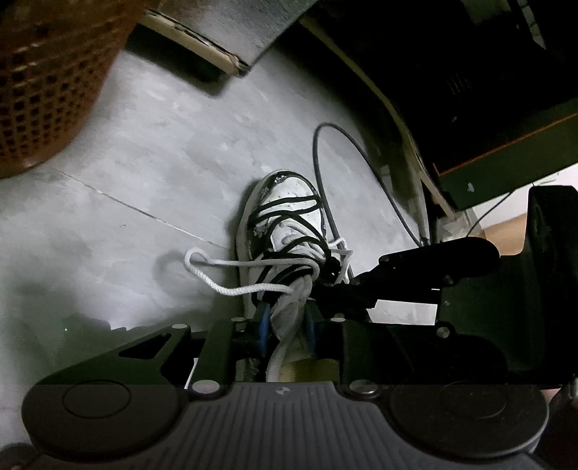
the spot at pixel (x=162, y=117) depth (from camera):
259 millimetres.
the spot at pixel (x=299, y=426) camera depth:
46 millimetres.
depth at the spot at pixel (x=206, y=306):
237 millimetres.
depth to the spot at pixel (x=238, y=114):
345 millimetres.
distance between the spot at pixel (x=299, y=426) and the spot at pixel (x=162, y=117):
313 millimetres.
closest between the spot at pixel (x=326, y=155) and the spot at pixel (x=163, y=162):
The spot at pixel (x=163, y=162).
